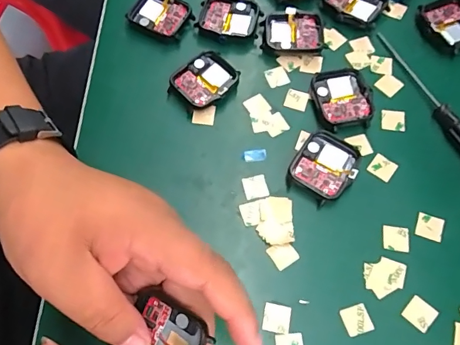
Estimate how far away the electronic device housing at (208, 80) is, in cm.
31.1
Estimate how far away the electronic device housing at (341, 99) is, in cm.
30.2
